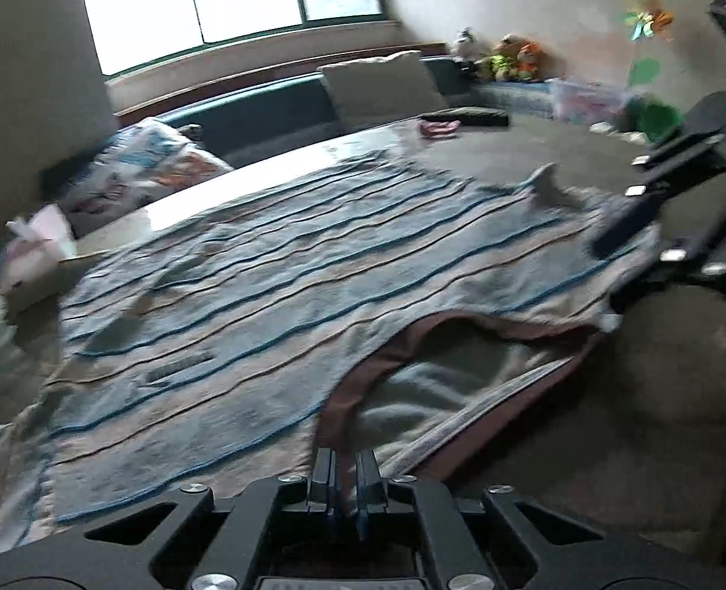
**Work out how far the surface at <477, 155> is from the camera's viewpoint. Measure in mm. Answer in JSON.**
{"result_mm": 549}

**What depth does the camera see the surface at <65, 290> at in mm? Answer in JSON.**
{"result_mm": 395}

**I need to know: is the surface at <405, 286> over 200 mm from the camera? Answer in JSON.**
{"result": true}

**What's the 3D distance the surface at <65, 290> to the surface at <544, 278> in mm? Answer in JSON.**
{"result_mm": 452}

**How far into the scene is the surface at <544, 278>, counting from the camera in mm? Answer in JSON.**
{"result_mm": 276}

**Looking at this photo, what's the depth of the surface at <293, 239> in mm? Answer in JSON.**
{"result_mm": 387}

